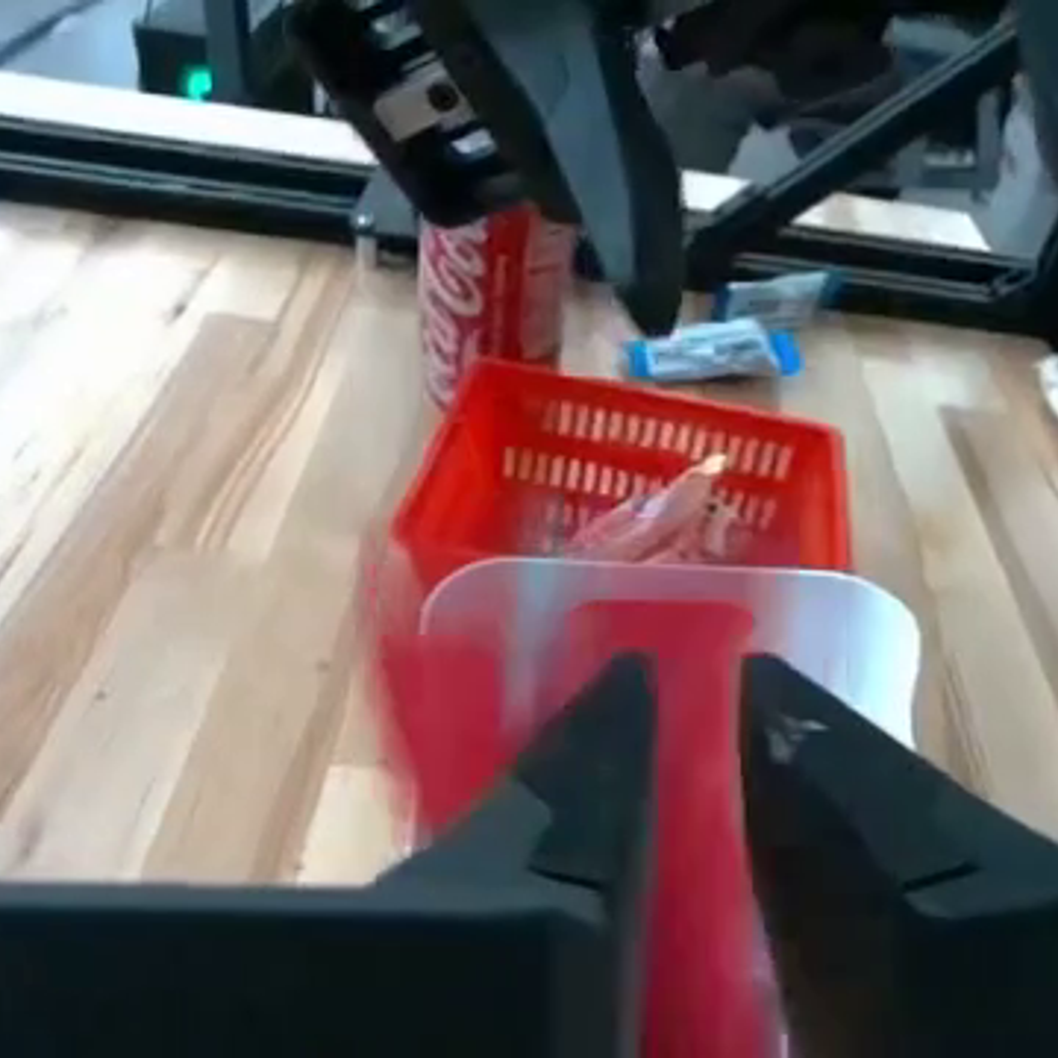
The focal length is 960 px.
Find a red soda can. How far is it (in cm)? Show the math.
Pixel: (498, 263)
Edge pixels: (418, 305), (562, 305)
Size in pixels = 562 − 418 = 144 px
Actual size ≈ 6.2 cm
Distance = focal length × actual size ÷ size in pixels = 960 × 6.2 ÷ 144 = 41.3 cm
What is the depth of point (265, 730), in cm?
31.1
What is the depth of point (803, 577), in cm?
28.3
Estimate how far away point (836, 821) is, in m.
0.072
